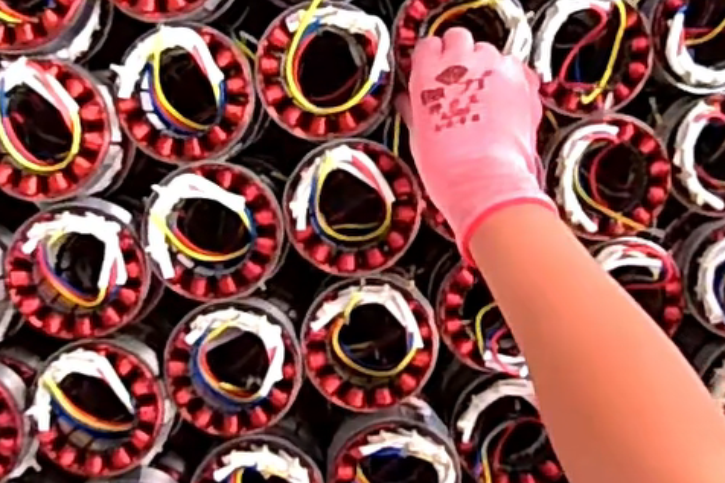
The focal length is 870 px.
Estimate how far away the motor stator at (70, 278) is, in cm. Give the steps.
Endpoints: (6, 269), (151, 269)
Physical size ≈ 9.3 cm
Size in pixels = 151 - 6 = 145 px
Depth = focal length × physical size / size in pixels = 870 × 9.3 / 145 = 55.8 cm
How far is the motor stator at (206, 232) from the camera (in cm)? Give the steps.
Endpoints: (143, 232), (286, 232)
Physical size ≈ 9.2 cm
Size in pixels = 286 - 143 = 143 px
Depth = focal length × physical size / size in pixels = 870 × 9.2 / 143 = 56.0 cm
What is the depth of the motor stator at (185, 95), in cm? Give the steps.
Endpoints: (113, 94), (256, 94)
Physical size ≈ 9.2 cm
Size in pixels = 256 - 113 = 143 px
Depth = focal length × physical size / size in pixels = 870 × 9.2 / 143 = 56.0 cm
